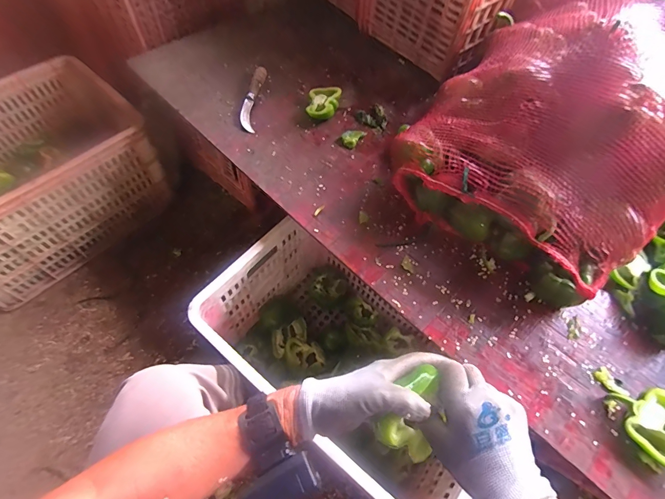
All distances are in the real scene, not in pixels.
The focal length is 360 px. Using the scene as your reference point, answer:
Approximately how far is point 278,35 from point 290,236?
54.8 centimetres

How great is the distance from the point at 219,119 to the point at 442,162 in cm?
49.1

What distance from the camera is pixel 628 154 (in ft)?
1.568

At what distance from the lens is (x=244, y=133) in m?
0.749

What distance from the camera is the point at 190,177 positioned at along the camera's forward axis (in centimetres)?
115.8

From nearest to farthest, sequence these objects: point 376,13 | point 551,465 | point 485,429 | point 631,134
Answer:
1. point 485,429
2. point 631,134
3. point 551,465
4. point 376,13

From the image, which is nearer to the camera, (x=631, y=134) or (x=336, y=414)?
(x=336, y=414)

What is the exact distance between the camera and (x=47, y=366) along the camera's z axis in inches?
35.42

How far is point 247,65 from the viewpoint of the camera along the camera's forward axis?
868mm

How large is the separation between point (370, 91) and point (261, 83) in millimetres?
261

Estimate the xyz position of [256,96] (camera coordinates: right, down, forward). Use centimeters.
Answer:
(-17.0, -34.4, 80.9)

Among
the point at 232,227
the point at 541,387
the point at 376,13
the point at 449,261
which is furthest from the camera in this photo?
the point at 232,227

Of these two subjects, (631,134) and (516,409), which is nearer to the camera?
(516,409)

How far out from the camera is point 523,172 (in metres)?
0.514

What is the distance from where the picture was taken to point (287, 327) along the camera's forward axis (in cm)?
84.9

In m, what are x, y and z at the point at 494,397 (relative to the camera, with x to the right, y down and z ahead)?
(0.149, 0.136, 0.330)

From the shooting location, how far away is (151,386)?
391 millimetres

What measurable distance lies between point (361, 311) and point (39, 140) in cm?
142.2

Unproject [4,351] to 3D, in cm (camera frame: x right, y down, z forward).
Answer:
(-86.4, 26.8, 94.7)

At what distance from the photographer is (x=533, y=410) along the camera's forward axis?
509mm

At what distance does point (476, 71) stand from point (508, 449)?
57.3 centimetres

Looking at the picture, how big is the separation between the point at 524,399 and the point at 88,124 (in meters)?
1.701

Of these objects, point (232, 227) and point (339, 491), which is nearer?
point (339, 491)
